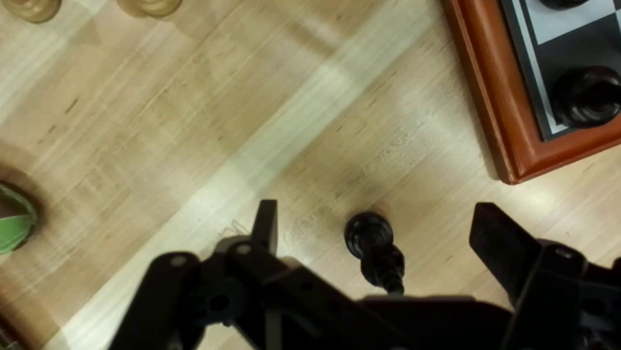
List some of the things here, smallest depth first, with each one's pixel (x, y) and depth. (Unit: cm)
black chess piece: [587, 97], 16.7 cm
wooden chess board: [513, 53], 17.8 cm
black chess piece: [368, 236], 19.7 cm

